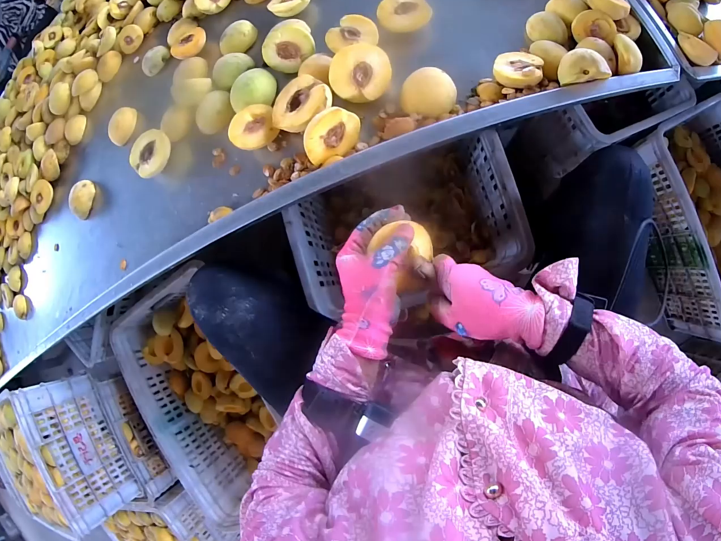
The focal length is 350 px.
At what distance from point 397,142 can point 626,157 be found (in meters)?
0.274

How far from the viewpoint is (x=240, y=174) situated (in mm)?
444

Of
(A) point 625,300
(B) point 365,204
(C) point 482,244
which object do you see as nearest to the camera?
(A) point 625,300

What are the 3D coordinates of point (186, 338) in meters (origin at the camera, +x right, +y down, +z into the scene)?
(-0.400, 0.151, 0.712)

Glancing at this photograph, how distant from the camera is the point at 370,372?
0.332 m

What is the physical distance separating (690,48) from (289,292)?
0.748 m

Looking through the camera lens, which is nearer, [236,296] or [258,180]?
[236,296]

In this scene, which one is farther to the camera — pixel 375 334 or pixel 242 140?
pixel 242 140

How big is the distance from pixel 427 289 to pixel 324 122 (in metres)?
0.211

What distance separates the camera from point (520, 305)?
27.9 centimetres

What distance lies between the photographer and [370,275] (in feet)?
1.037

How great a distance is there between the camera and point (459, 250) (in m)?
0.685

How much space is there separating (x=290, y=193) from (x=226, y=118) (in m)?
0.183

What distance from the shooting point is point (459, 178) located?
0.723 m

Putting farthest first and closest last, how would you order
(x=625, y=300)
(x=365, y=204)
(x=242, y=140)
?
(x=365, y=204), (x=242, y=140), (x=625, y=300)

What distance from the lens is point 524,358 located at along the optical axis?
13.02 inches

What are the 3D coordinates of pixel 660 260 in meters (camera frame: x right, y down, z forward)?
(0.772, -0.025, 0.657)

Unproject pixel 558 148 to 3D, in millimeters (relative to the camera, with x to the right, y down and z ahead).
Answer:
(430, -275, 649)

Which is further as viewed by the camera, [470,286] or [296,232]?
[296,232]

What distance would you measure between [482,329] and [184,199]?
44.3cm

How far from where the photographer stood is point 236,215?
1.249ft

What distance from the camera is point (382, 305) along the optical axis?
1.044 feet

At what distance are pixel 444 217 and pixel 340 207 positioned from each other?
24.2cm
